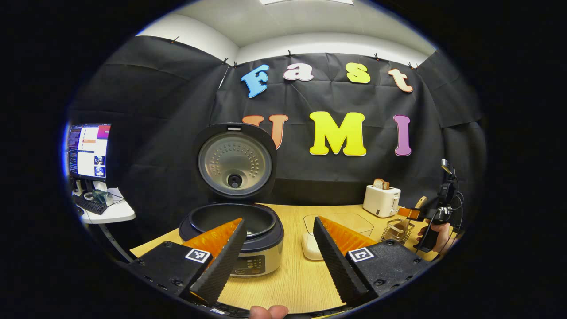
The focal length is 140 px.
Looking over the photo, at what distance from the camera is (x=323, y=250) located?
3.71 inches

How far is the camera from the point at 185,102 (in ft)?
2.32

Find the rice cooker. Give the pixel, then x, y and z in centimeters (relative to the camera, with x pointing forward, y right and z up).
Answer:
(266, 251), at (17.3, -2.6, -15.7)

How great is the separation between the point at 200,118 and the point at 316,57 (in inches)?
39.13

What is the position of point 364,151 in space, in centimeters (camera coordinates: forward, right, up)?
(67.7, 44.7, 5.6)

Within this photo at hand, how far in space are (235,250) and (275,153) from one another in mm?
258

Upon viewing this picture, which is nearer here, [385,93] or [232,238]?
[232,238]

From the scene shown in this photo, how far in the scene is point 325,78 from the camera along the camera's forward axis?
2.455 ft

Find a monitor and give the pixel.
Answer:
(87, 150)

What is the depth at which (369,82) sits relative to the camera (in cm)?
65.1

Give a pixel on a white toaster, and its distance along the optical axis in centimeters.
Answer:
(381, 201), 50.3 centimeters

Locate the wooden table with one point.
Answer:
[291, 283]

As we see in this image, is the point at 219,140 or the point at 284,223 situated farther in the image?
the point at 284,223

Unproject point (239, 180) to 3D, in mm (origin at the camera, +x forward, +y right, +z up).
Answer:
(344, -110, -57)

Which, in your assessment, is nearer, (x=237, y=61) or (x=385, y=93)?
(x=385, y=93)

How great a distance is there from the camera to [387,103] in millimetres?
616

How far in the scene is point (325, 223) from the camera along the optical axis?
12.3cm

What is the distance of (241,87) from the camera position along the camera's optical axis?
3.031 feet

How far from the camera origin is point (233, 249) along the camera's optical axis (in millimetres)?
89

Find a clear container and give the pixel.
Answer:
(310, 246)

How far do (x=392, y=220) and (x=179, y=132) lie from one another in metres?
1.15

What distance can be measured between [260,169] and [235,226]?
0.768 feet
